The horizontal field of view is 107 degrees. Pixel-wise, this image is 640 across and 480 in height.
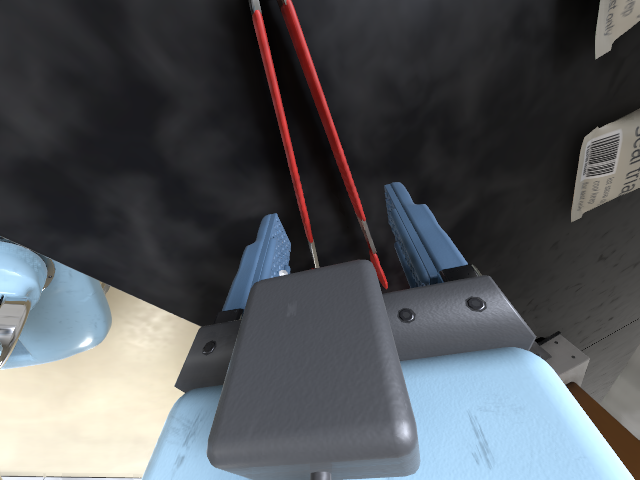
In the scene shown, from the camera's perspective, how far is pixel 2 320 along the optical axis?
1.126 feet

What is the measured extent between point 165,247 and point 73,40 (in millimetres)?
129

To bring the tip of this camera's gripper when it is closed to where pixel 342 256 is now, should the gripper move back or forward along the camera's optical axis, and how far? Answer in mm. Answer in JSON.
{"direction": "forward", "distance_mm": 92}

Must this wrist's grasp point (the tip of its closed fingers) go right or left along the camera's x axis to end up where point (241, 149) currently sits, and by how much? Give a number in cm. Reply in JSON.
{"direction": "left", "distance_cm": 6.5}

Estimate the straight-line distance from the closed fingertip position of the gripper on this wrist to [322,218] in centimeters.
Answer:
6.1

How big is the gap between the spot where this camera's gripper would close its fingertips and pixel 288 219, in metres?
0.063

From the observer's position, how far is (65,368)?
130.4cm

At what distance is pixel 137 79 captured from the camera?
0.135m

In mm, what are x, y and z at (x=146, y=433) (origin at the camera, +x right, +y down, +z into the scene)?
(-1354, 1510, 1857)

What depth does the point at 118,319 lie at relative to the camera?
4.016 feet

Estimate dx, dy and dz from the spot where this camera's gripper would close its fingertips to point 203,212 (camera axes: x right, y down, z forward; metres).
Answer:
(-0.100, -0.006, 0.029)

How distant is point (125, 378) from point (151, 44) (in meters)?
1.986

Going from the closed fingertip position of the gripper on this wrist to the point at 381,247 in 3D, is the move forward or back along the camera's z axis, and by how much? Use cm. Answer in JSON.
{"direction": "forward", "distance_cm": 10.0}

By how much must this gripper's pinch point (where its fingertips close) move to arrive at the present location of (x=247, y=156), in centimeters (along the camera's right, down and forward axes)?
(-6.1, -4.5, 1.5)

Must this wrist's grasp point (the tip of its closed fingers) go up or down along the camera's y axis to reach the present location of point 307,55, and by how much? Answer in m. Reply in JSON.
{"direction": "up", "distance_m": 0.086}

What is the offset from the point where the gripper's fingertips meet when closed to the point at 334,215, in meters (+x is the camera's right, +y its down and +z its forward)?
(0.004, -0.007, 0.062)

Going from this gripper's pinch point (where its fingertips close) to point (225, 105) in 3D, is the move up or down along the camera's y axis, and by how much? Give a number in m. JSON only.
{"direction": "up", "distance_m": 0.071}

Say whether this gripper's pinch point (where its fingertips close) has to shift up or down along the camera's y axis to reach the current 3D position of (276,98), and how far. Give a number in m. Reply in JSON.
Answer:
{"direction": "up", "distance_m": 0.066}

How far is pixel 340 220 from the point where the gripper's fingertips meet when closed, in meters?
0.068

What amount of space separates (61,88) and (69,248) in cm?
10.8
